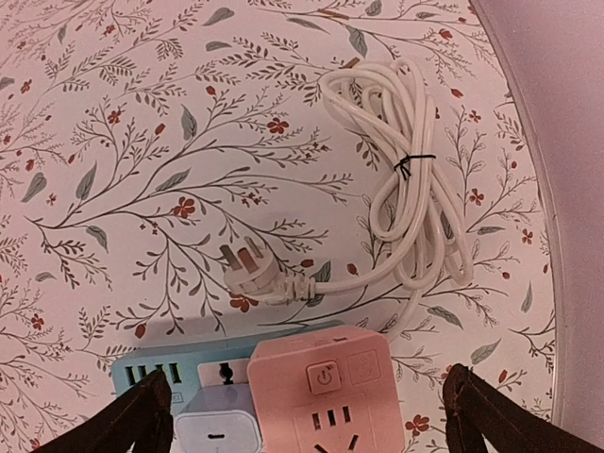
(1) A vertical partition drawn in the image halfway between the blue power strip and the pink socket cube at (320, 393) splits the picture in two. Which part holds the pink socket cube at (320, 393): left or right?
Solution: right
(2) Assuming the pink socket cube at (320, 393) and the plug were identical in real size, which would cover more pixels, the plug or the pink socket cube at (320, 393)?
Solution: the pink socket cube
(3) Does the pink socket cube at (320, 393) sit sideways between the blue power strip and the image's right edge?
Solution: yes
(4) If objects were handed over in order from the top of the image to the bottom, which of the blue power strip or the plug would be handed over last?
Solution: the blue power strip
